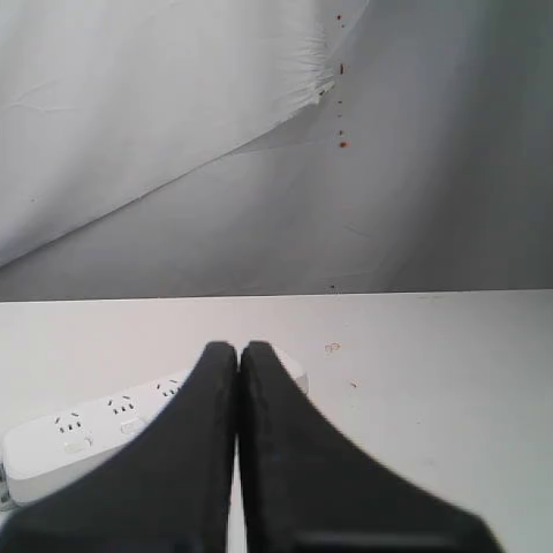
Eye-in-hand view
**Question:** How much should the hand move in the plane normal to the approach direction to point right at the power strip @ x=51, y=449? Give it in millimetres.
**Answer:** Move the gripper 129 millimetres to the left and 205 millimetres down.

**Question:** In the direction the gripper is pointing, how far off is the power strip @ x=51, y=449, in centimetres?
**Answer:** About 23.8 centimetres, forward only.

